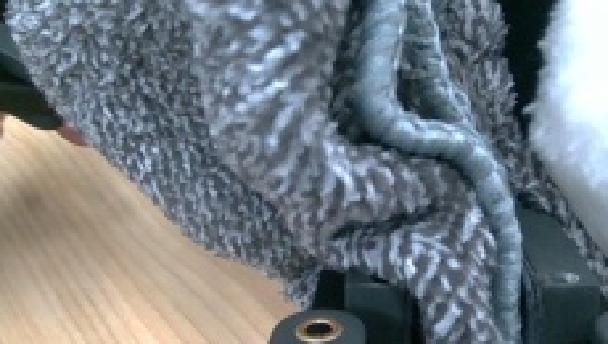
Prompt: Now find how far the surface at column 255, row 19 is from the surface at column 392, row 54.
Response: 1.8 centimeters

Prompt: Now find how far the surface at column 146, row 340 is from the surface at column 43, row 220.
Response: 9.9 centimeters

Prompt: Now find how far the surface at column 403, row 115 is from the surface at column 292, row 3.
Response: 2.0 centimeters

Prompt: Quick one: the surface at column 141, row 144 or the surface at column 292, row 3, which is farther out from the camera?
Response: The surface at column 141, row 144

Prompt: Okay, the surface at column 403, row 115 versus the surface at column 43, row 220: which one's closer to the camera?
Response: The surface at column 403, row 115

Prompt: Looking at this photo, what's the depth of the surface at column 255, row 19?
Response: 6.9 centimeters

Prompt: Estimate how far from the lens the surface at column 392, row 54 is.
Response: 7.5 centimeters

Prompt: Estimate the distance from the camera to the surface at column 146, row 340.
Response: 20.9 centimeters

